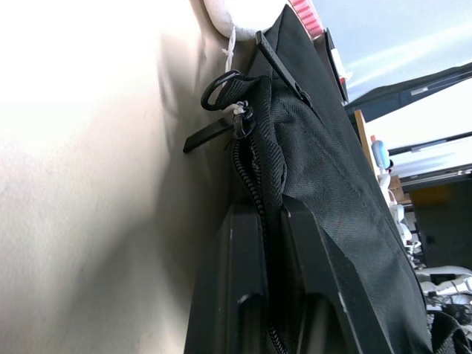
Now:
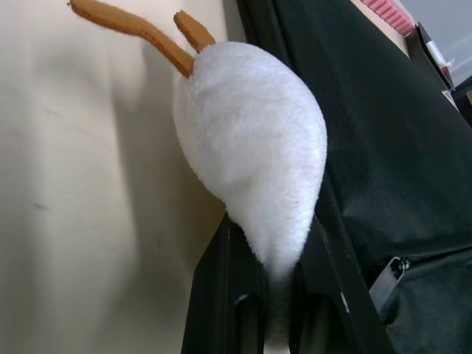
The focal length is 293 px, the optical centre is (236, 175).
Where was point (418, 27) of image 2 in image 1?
[325, 33]
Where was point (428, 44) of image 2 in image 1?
[332, 51]
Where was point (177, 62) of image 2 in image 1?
moved
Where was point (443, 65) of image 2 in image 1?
[342, 75]
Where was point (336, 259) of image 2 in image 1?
on the gripper
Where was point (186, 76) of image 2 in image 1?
moved
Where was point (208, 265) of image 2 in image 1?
on the gripper
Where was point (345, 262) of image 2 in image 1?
on the gripper
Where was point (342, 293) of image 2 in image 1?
on the gripper
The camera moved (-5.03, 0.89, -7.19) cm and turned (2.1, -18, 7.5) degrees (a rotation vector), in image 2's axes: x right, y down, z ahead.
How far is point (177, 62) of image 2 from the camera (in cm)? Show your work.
Match in image 1: it moved, so can't triangulate
Depth by eye ≈ 7.6 cm
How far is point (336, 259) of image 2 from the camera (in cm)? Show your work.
Match in image 1: it moves with the camera, so can't triangulate
Depth by eye ≈ 6.2 cm
